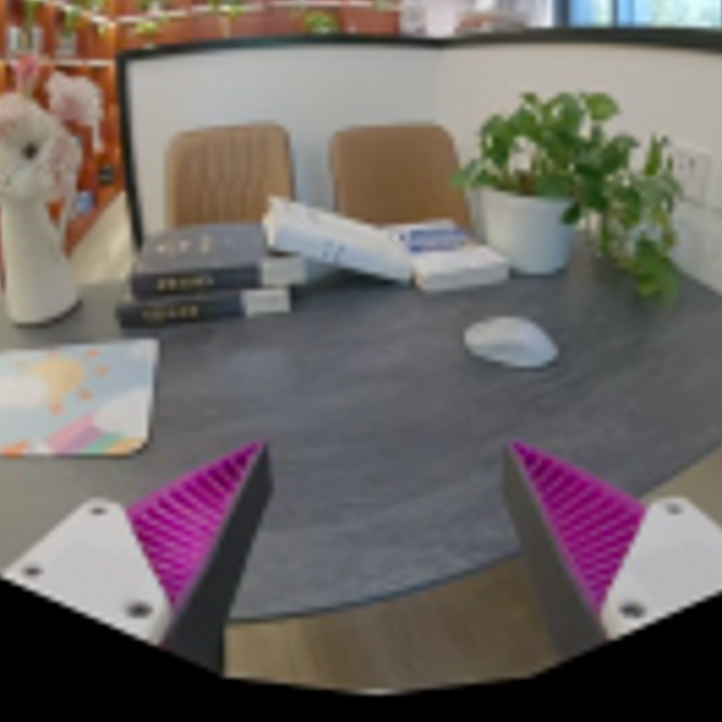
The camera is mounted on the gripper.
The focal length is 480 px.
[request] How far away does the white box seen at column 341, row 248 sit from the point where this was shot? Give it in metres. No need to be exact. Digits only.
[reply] 0.64
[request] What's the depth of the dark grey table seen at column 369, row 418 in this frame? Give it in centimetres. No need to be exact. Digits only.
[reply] 46
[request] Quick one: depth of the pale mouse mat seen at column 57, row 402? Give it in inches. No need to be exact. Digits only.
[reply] 18
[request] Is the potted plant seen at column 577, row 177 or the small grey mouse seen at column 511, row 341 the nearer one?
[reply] small grey mouse
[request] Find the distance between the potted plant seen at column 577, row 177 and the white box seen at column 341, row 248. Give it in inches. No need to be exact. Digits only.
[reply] 14
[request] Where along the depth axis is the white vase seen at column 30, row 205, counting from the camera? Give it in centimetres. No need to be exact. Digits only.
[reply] 51
